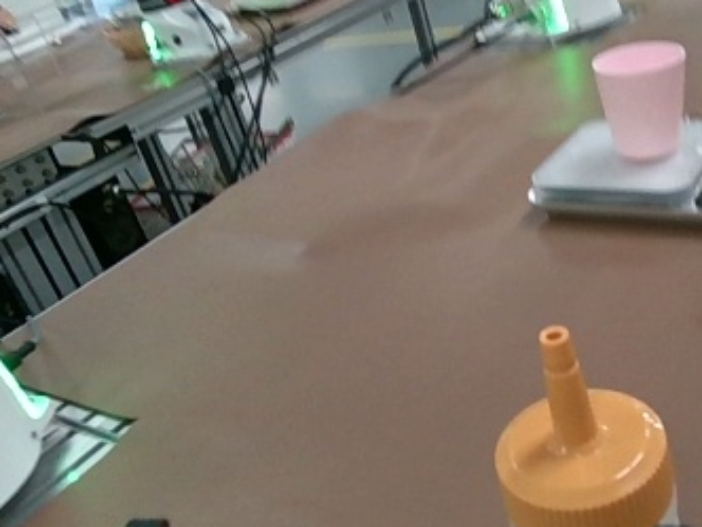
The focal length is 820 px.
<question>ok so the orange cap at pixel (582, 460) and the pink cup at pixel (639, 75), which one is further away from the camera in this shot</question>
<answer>pink cup</answer>
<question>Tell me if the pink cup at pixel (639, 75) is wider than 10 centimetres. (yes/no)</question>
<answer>no</answer>
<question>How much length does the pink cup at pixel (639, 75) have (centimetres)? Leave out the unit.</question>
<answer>10.4</answer>
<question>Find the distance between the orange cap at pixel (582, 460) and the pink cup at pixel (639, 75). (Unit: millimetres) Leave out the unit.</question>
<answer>473</answer>
